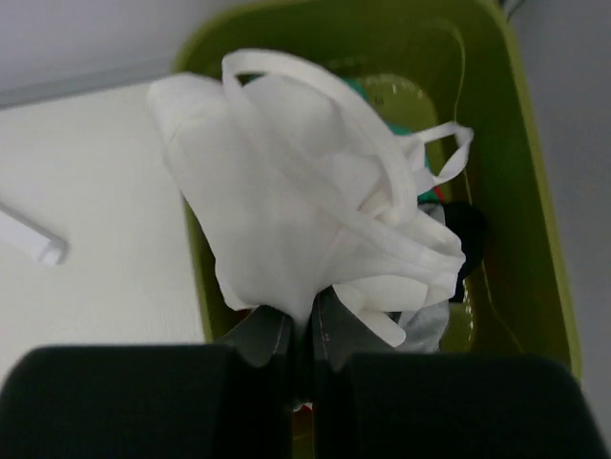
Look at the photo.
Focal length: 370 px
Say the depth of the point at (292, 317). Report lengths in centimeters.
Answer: Roughly 9.7 cm
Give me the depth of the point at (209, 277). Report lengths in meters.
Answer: Roughly 0.300 m
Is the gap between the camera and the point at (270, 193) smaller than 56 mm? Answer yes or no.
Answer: No
